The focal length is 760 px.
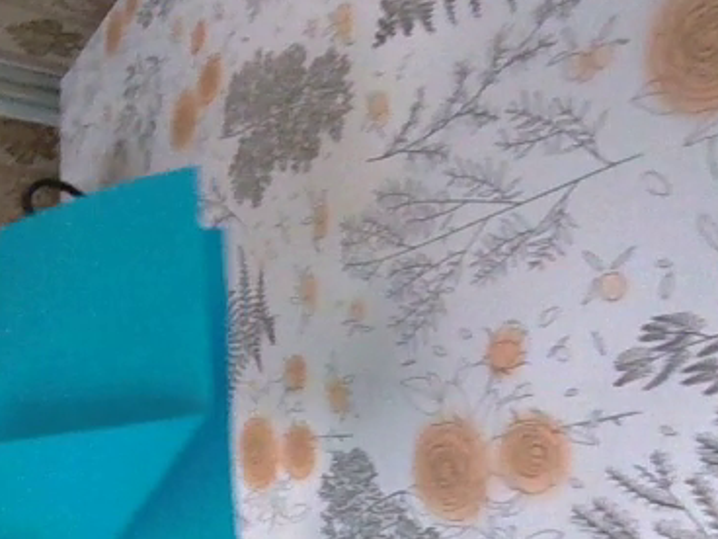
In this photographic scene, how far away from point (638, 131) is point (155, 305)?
16.7cm

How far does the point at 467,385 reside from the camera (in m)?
0.29

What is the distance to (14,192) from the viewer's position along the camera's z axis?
783 mm

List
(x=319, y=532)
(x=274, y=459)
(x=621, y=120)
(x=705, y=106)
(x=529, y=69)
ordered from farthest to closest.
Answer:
(x=274, y=459)
(x=319, y=532)
(x=529, y=69)
(x=621, y=120)
(x=705, y=106)

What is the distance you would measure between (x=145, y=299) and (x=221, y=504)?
75mm

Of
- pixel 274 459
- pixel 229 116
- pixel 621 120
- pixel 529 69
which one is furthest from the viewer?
pixel 229 116

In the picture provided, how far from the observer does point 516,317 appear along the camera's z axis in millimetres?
280

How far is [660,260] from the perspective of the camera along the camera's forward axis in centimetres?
23.8

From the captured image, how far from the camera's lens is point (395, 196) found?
0.34m

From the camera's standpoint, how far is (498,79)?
0.979ft

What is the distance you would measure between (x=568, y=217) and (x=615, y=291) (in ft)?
0.10

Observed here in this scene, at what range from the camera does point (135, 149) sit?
1.937 feet

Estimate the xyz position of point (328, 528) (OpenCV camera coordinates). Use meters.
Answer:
(-0.014, 0.123, 0.354)

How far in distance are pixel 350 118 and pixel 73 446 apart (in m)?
0.21

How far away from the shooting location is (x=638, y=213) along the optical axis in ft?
0.81

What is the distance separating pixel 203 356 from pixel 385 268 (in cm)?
11.6

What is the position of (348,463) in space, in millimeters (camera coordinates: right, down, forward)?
(-5, 90, 348)

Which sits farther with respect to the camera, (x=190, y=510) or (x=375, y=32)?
(x=375, y=32)

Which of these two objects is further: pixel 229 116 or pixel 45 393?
pixel 229 116

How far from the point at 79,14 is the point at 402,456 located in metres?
0.57

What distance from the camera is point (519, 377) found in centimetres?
27.5

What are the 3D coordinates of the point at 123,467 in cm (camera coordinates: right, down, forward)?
(-7.4, 6.3, 23.3)
